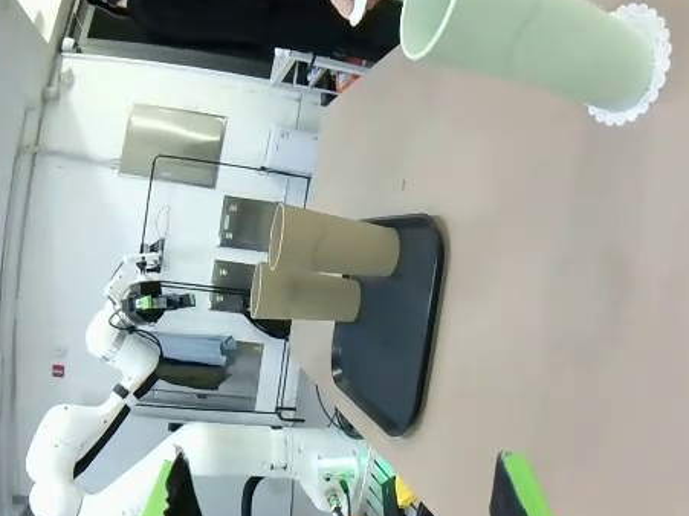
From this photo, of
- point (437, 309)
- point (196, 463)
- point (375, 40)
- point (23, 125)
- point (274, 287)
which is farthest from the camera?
point (23, 125)

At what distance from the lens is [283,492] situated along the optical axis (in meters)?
4.473

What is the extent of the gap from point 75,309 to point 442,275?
4180 millimetres

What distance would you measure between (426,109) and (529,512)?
655mm

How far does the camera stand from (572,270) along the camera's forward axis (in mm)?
395

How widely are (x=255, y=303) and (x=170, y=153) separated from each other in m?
3.831

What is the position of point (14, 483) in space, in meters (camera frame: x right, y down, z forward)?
(-2.836, 1.854, 3.872)

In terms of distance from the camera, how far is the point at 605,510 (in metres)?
0.313

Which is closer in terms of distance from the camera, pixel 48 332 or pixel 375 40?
pixel 375 40

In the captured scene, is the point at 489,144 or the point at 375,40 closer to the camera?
the point at 489,144

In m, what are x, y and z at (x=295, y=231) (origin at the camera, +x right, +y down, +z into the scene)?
(-0.059, -0.033, 0.666)

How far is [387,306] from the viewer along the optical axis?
28.77 inches

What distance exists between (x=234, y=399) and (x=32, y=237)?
215.9cm

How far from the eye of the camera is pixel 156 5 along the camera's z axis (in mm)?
2204

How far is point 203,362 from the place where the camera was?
13.767 ft

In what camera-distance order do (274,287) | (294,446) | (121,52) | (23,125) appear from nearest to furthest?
(274,287), (294,446), (23,125), (121,52)

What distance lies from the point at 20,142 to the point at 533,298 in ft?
14.273

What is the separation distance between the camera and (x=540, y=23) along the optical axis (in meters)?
0.290

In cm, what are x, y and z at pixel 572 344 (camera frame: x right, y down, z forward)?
(16.8, 6.0, 38.1)

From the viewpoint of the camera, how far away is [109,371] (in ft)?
13.562

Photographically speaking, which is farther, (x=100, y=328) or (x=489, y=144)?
(x=100, y=328)

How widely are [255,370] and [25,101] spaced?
2903 millimetres

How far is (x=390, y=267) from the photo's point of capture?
721 mm
